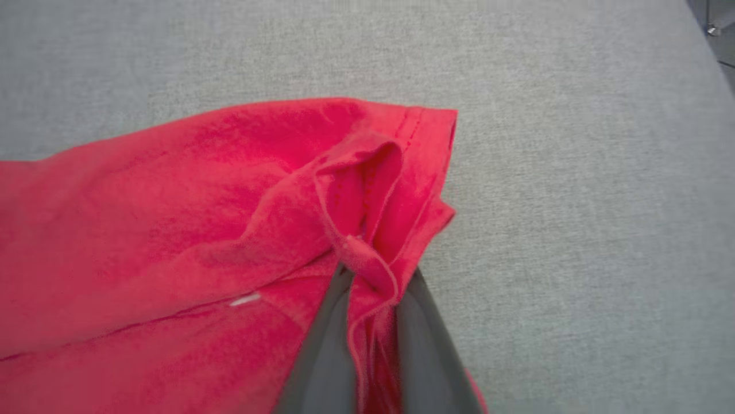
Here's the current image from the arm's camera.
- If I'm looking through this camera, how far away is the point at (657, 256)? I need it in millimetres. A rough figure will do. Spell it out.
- one hundred thirty-two millimetres
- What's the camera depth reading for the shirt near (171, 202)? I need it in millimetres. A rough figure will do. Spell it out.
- one hundred twenty-three millimetres
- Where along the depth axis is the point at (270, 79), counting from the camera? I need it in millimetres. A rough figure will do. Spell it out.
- one hundred forty-four millimetres
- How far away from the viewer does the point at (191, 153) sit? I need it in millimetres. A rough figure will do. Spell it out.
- one hundred twenty-seven millimetres
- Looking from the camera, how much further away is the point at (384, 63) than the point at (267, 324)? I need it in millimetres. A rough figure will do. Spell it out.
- twenty-nine millimetres
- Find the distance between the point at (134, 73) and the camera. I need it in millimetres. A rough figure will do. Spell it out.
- one hundred forty-four millimetres
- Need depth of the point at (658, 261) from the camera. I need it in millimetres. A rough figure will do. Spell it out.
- one hundred thirty-one millimetres
